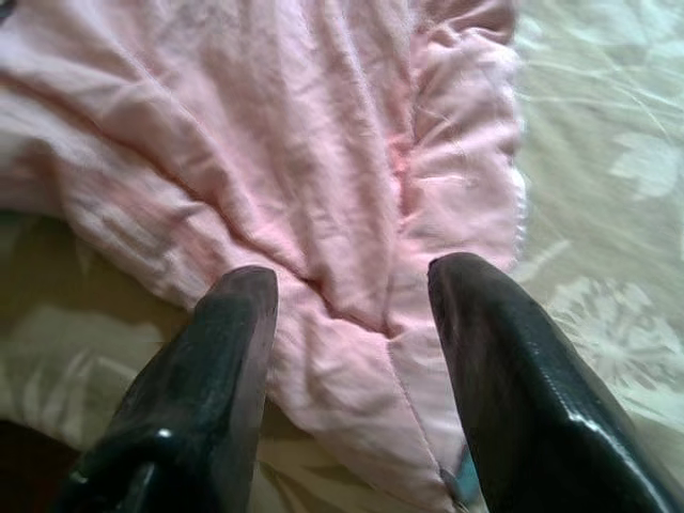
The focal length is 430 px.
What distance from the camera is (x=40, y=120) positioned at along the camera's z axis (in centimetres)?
14.8

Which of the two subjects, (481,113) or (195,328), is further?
(481,113)

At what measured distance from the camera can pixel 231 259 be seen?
0.494 ft

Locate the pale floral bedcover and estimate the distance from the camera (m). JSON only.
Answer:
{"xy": [609, 159], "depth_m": 0.189}

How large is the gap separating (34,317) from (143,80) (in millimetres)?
108

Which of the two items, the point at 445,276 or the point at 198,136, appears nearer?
the point at 445,276

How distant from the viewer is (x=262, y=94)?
0.546 feet

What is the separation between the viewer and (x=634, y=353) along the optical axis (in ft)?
0.517

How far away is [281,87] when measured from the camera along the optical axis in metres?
0.167

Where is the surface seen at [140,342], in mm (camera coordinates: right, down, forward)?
(-79, 36, 167)

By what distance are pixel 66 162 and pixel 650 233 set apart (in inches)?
8.86

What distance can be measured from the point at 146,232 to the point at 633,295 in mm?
185

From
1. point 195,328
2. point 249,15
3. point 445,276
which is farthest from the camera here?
point 249,15

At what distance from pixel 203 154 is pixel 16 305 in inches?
4.19

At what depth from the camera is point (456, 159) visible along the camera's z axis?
0.553ft

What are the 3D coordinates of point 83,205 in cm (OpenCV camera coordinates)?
(-9.2, -1.6, 15.2)

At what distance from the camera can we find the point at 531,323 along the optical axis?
67 mm

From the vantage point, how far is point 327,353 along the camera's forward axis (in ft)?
0.465
